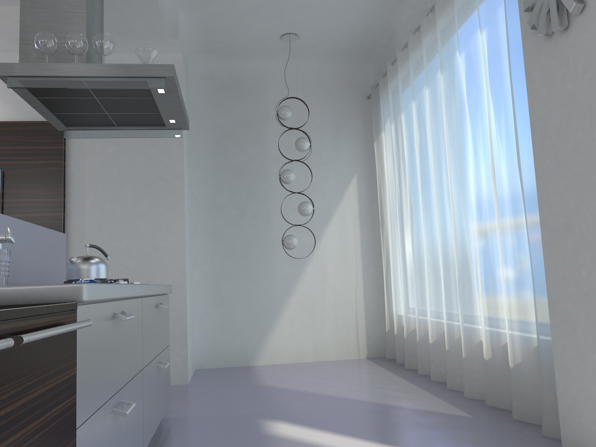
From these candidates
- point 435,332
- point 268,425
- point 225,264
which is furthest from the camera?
point 225,264

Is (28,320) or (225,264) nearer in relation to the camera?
(28,320)

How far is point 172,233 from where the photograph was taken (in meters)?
4.92

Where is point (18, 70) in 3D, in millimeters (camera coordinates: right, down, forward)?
(-1469, -807, 2717)

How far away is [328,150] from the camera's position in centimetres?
611

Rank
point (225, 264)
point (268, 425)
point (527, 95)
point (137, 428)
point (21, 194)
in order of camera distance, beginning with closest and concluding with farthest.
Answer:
point (137, 428)
point (527, 95)
point (268, 425)
point (21, 194)
point (225, 264)

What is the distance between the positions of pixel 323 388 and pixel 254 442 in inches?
58.3

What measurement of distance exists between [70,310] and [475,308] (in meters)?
2.93

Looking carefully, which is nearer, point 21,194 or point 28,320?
point 28,320

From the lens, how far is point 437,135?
13.8 ft

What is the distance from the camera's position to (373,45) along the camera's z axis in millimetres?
5800

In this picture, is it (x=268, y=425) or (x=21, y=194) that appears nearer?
(x=268, y=425)

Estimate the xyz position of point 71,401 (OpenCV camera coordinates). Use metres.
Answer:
(-0.63, 0.50, 1.44)

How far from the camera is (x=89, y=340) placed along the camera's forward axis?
164 centimetres

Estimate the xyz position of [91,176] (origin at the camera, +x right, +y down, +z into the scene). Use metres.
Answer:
(-1.96, -0.44, 4.89)

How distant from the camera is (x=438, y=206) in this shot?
13.7ft

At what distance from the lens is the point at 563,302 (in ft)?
8.34

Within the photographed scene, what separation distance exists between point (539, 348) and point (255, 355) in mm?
3511

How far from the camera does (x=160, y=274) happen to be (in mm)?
4862

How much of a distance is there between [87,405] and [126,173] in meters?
3.63

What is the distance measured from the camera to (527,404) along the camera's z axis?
3.02 metres

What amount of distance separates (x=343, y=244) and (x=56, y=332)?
4.92 m

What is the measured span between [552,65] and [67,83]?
8.21 ft
